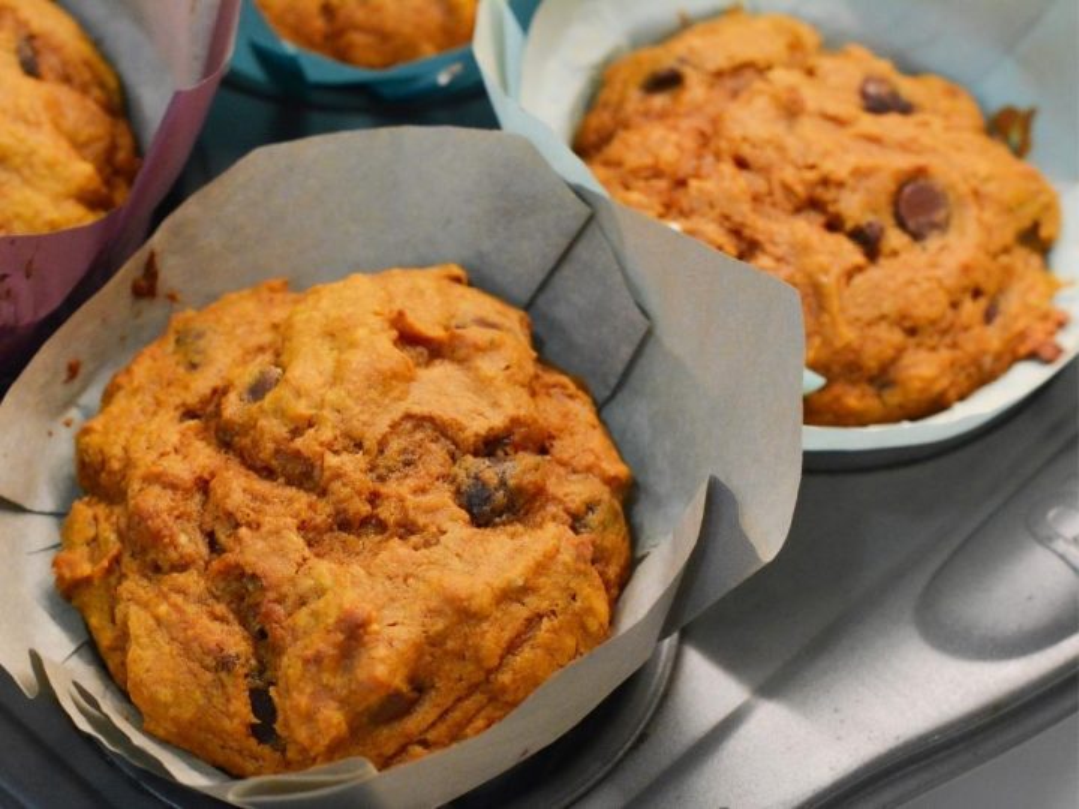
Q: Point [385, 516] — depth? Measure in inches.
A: 9.8
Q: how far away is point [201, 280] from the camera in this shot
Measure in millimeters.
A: 277
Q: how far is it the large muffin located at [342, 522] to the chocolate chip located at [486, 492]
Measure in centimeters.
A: 1.9
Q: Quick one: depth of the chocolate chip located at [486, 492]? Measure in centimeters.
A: 25.1
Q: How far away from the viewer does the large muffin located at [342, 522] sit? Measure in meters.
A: 0.249
